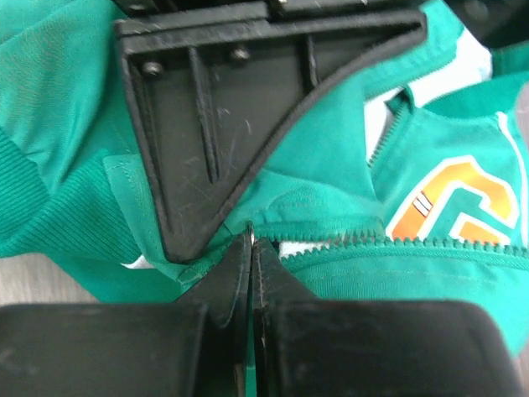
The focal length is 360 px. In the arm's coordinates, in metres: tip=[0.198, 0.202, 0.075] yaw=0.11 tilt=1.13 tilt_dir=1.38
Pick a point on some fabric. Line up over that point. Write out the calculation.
Fabric: pixel (26, 178)
Spot straight below the gripper: (196, 248)
Gap right in the picture ~ -0.082 m
Gap up in the picture ~ 0.026 m
Picture right, in the arm's axes = (cos(yaw), sin(yaw)) = (cos(0.11), sin(0.11)) = (0.994, 0.110)
Picture up, in the arm's axes = (-sin(yaw), cos(yaw)) = (-0.110, 0.994)
Move = gap right * picture right + gap up * picture up = -0.082 * (0.994, 0.110) + 0.026 * (-0.110, 0.994) = (-0.084, 0.017) m
Target = tip + move = (0.198, 0.202) + (-0.084, 0.017) = (0.114, 0.219) m
Length of the move = sqrt((-0.084)**2 + 0.017**2) = 0.086 m
Already lined up (within 0.02 m)? 0.086 >= 0.02, so no
